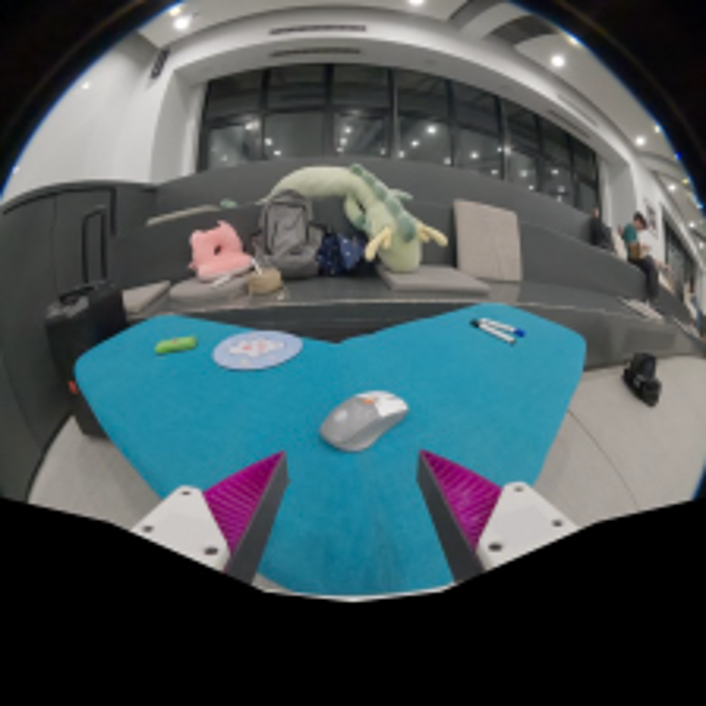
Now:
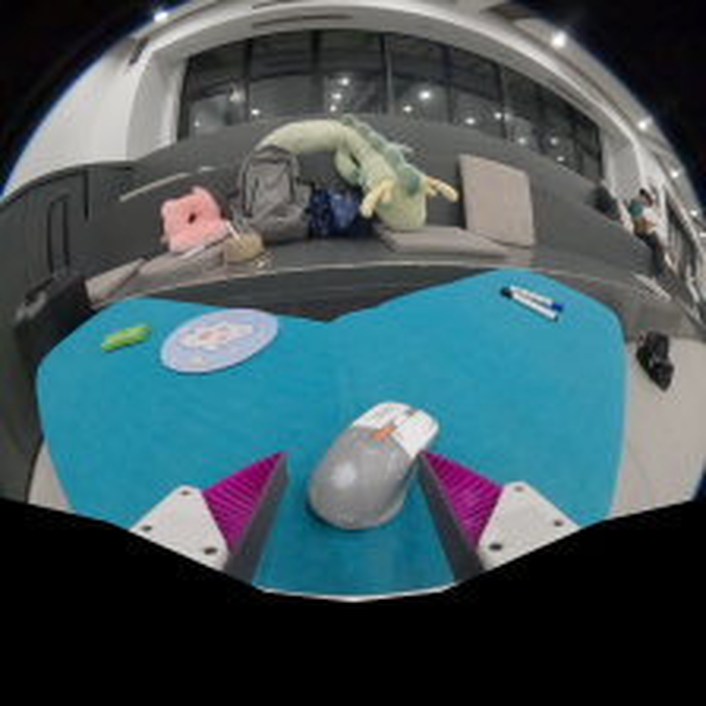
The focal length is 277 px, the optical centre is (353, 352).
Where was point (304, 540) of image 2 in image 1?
[322, 453]
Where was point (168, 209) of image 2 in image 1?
[196, 239]
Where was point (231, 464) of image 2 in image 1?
[277, 418]
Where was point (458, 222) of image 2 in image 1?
[451, 261]
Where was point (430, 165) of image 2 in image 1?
[426, 211]
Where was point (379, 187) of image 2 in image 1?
[381, 234]
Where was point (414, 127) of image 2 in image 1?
[415, 172]
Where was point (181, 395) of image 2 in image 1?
[236, 383]
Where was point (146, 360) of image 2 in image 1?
[200, 363]
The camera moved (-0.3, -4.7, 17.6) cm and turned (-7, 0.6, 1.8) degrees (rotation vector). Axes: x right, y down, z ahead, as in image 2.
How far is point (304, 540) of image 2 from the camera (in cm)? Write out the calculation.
In image 1: (322, 453)
Lens distortion: too large to triangulate
Depth ≈ 15.9 cm
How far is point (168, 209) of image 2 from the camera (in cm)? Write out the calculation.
In image 1: (196, 239)
Lens distortion: too large to triangulate
Depth ≈ 86.1 cm
